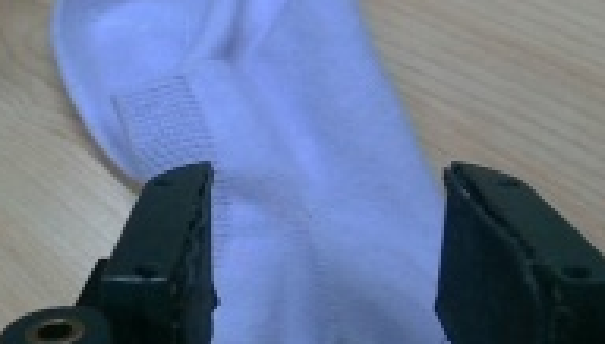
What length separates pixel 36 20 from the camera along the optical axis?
0.625 feet

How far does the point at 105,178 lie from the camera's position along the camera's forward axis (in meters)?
0.163

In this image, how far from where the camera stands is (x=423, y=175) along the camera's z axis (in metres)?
0.152

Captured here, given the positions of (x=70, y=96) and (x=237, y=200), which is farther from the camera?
(x=70, y=96)

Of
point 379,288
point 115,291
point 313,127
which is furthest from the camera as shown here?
point 313,127

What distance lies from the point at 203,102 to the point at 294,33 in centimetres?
3.0

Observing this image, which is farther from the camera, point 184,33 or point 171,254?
point 184,33

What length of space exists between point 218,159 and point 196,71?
0.028 meters

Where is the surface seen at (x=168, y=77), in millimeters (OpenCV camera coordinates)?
(-31, -22, 159)

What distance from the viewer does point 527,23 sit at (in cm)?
19.0

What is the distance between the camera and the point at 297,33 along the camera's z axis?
167 mm

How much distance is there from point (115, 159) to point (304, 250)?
0.051 meters

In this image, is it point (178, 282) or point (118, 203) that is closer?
point (178, 282)

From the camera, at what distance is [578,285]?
70mm

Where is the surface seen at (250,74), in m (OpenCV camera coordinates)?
(-0.013, -0.025, 0.172)

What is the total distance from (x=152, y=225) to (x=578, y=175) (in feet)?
0.385

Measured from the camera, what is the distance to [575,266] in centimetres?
7.3

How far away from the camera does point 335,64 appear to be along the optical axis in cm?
16.0

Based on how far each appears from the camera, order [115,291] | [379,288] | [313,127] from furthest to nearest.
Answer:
[313,127] > [379,288] > [115,291]

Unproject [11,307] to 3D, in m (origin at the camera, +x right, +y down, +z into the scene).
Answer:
(-0.063, 0.029, 0.146)

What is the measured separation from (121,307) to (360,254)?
0.276 ft

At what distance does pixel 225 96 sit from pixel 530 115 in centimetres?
7.6

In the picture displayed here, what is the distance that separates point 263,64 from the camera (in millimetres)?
174
